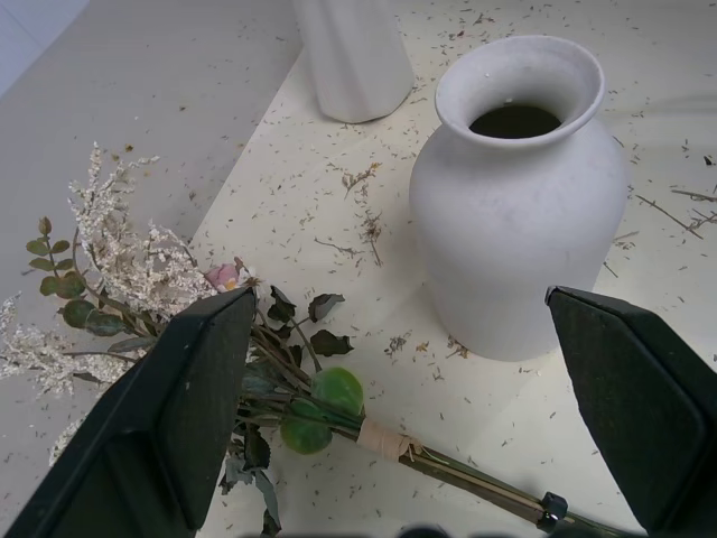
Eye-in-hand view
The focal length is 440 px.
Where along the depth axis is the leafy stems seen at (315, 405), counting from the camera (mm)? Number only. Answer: 202
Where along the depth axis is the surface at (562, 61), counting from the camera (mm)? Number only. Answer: 131
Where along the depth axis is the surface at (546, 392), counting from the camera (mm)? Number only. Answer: 209
